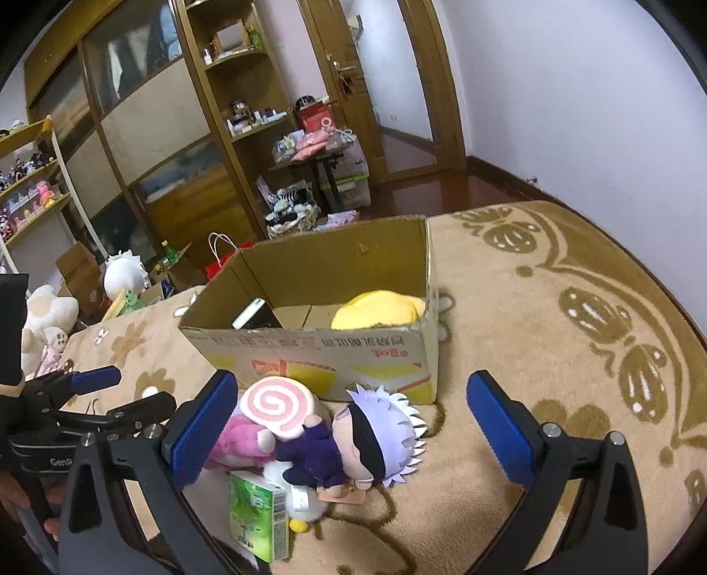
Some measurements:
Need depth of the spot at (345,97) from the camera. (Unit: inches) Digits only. 58.7
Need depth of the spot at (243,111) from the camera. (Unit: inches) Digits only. 45.3
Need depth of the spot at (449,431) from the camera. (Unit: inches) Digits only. 8.0
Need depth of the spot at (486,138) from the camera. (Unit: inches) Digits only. 59.9
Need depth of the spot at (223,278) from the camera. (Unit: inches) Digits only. 12.3
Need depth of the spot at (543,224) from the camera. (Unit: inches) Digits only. 15.0
